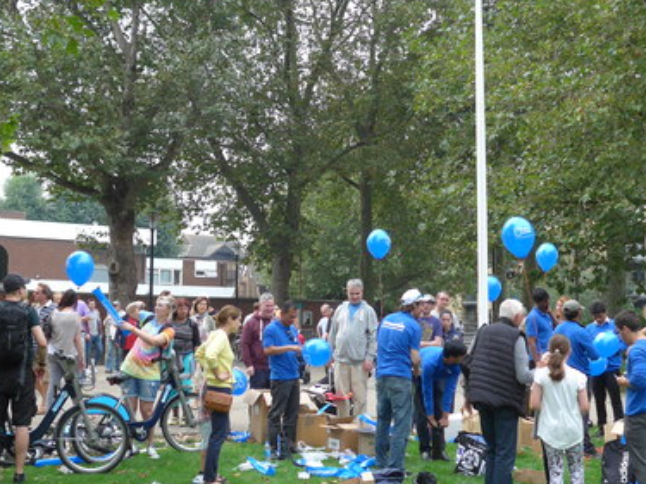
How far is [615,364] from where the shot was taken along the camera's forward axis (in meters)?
12.2

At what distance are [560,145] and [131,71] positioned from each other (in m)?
13.6

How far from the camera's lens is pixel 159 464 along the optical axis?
33.7ft

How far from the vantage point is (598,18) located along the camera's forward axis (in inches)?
780

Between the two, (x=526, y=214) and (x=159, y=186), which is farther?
(x=159, y=186)

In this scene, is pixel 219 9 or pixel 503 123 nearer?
pixel 503 123

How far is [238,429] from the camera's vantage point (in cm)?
1353

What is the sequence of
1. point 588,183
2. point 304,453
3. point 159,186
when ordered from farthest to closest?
1. point 159,186
2. point 588,183
3. point 304,453

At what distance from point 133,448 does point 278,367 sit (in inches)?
77.6

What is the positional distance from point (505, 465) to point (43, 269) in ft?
209

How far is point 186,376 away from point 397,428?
3.32 m

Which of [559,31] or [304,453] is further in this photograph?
[559,31]

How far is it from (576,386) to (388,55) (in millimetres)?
26193

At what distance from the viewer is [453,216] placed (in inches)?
925

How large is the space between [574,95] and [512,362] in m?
12.6

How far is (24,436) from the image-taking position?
29.6 feet

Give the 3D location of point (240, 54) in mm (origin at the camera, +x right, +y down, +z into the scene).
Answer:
(-2529, -5737, 27733)

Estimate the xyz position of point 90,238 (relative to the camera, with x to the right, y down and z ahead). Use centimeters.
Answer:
(-938, -14, 3668)

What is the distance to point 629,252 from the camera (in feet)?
77.6

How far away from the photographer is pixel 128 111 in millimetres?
27223

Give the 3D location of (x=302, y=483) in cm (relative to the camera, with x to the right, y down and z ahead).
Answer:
(-22, 250, 961)

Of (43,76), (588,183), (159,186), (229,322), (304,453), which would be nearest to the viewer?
(229,322)

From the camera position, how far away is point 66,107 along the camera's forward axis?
25.9 metres
